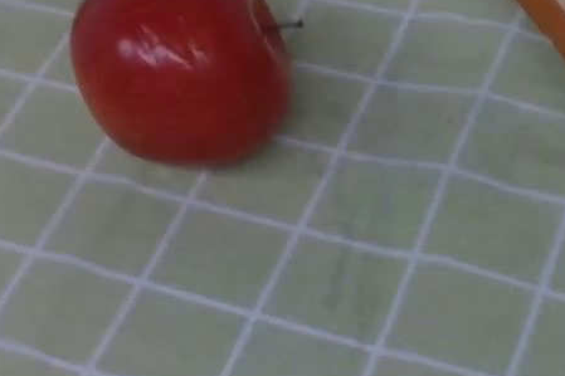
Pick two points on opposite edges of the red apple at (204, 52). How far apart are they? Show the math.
Physical size ≈ 7.7 cm
Edges: (78, 84), (280, 34)
Size in pixels = √((280 - 78)² + (84 - 34)²) = 208 px
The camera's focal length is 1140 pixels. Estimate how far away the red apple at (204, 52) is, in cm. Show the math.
Distance = focal length × physical size / size in pixels = 1140 × 7.7 / 208 = 42.2 cm
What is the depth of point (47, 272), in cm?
43.9
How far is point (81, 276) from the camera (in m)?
0.436
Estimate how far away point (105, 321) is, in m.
0.422
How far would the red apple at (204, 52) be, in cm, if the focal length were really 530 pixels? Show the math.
Distance = focal length × physical size / size in pixels = 530 × 7.7 / 208 = 19.6 cm
